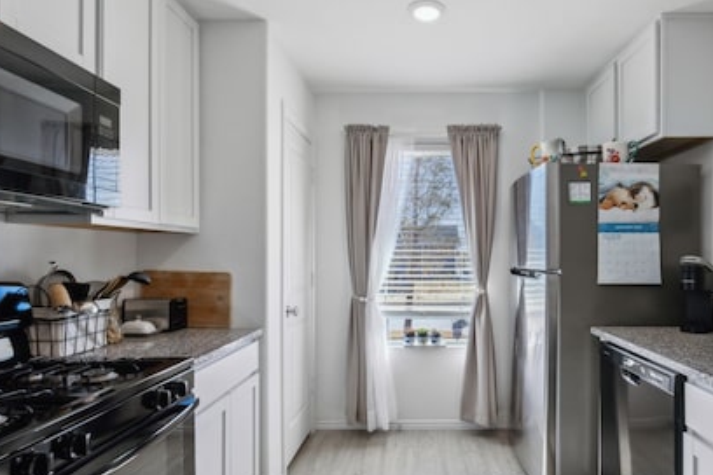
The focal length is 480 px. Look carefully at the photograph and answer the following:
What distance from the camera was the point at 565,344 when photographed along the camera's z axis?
2299 millimetres

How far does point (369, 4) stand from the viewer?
240 centimetres

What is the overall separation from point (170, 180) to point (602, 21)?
2.27 meters

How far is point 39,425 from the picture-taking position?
108 centimetres

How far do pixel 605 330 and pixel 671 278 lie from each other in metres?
0.49

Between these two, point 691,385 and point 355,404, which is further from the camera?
point 355,404

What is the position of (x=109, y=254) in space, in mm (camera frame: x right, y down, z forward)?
(-1124, 89, 2431)

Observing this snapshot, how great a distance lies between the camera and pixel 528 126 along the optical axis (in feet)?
11.2

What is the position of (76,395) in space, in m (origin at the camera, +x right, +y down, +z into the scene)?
(-0.68, 0.40, 1.29)

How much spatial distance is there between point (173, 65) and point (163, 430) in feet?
5.47

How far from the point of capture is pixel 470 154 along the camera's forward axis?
133 inches

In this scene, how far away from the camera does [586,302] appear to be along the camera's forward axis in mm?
2275

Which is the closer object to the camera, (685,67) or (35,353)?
(35,353)

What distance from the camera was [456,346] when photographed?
11.2 feet

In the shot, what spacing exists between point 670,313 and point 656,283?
0.17m

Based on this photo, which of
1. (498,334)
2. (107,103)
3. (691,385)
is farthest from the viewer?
(498,334)

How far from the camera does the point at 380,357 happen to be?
3.40m

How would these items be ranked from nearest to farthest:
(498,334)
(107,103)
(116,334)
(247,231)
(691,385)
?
(691,385) < (107,103) < (116,334) < (247,231) < (498,334)

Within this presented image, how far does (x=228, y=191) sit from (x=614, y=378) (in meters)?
2.08

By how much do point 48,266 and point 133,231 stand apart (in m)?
0.53

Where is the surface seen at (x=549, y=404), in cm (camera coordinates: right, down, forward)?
(100, 86, 232)

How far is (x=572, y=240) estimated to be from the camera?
2.30 metres

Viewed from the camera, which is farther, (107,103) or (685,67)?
(685,67)
